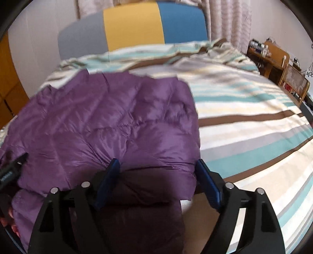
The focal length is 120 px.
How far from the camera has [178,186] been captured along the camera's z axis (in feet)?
0.287

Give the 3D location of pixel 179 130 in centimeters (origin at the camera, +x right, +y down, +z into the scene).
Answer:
(2.3, -0.1, 12.1)

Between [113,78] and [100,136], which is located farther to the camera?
[113,78]

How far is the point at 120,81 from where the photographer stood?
0.202 meters

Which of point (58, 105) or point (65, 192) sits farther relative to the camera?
point (58, 105)

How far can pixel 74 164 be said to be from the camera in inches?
4.23

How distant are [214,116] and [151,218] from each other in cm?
15.5

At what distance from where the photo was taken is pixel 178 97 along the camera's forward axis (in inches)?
5.75

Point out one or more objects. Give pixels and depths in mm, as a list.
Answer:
- jacket (110, 121): 139 mm

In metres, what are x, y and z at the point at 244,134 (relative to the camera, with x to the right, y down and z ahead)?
(0.127, 0.006, 0.140)

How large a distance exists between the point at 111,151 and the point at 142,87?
0.096 meters

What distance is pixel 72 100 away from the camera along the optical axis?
185mm

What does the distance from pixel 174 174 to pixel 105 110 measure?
0.379 ft

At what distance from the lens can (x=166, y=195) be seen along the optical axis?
0.277 feet

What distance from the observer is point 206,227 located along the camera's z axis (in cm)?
7.7

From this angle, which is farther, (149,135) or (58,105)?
(58,105)

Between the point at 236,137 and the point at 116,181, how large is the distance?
15.5 cm

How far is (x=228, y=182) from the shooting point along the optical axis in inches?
2.69
